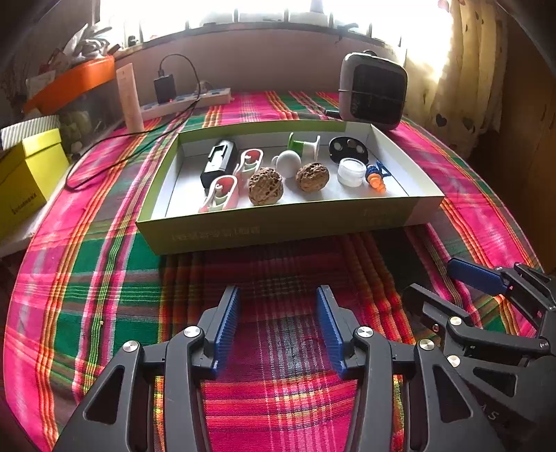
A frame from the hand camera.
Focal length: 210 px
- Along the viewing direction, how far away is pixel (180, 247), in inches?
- 5.4 inches
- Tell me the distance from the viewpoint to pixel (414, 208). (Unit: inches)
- 5.7 inches
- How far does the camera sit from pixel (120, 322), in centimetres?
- 10.7 centimetres
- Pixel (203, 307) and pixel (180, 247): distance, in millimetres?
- 45 millimetres
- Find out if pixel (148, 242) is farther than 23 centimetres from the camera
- no
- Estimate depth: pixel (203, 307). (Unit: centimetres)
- 12.0 centimetres
